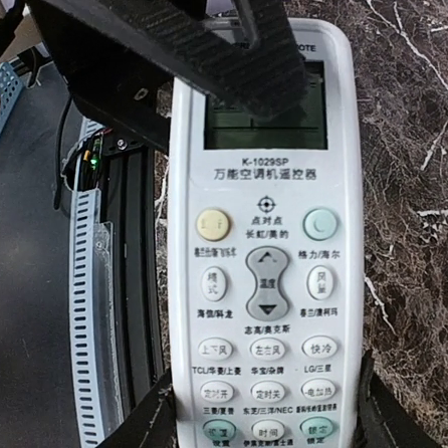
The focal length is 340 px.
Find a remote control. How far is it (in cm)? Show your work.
Pixel: (266, 259)
Edges: (169, 233), (362, 233)
Span in the image = 362 - 169 = 193 px
Physical span ≈ 4.6 cm
Distance = focal length * physical span / span in the image = 340 * 4.6 / 193 = 8.1 cm
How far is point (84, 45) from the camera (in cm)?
10.3
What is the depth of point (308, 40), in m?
0.085
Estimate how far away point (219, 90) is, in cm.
6.6
